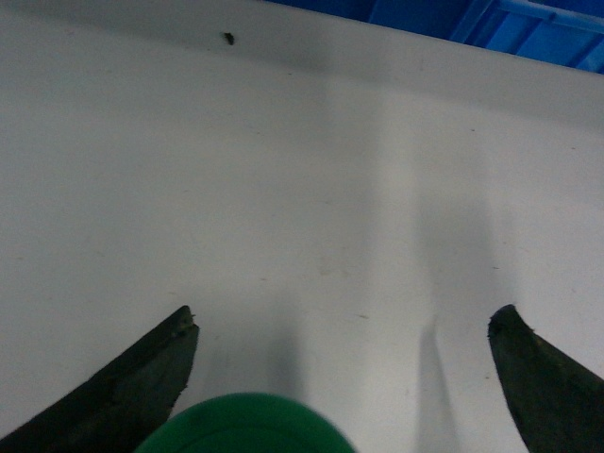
What's the camera depth reading for the surface at 35,72 in mm? No need to be exact. Number only.
145
What's the camera depth reading for the surface at 128,163 in mm? No need to be exact. Number only.
140
What's the camera depth reading for the surface at 253,114 in mm? No need to be exact. Number only.
154
What's the camera depth reading for the surface at 214,252 in mm? No need to be exact. Number only.
135
What's the camera depth reading for the surface at 141,113 in mm? No need to be exact. Number only.
147
What's the camera depth reading for the surface at 166,202 in mm? No need to be exact. Number only.
138
